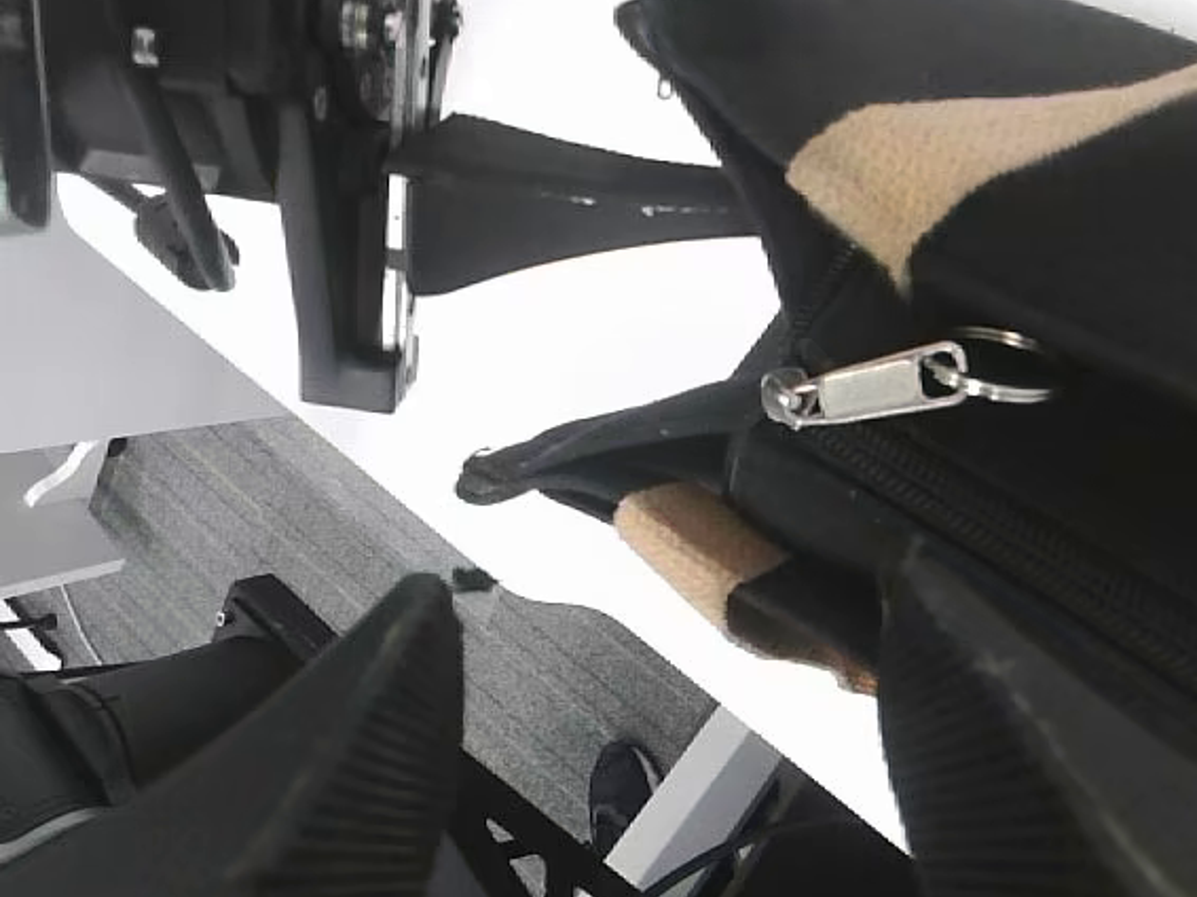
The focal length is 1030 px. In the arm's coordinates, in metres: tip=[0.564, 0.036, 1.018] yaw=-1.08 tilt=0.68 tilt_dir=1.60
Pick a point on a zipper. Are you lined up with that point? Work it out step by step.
Zipper: at (1018, 544)
Going straight down, the gripper lands at: (867, 553)
Gap right in the image ~ 0.022 m
Gap up in the image ~ 0.004 m
Image right, in the arm's axes = (cos(yaw), sin(yaw)) = (cos(-1.08), sin(-1.08)) = (0.471, -0.882)
Image up, in the arm's axes = (-sin(yaw), cos(yaw)) = (0.882, 0.471)
Move = gap right * image right + gap up * image up = 0.022 * (0.471, -0.882) + 0.004 * (0.882, 0.471) = (0.014, -0.018) m
New position = tip + move = (0.564, 0.036) + (0.014, -0.018) = (0.578, 0.018) m
Distance to move = sqrt(0.014**2 + (-0.018)**2) = 0.023 m
Lined up (within 0.02 m)? 0.023 >= 0.02, so no
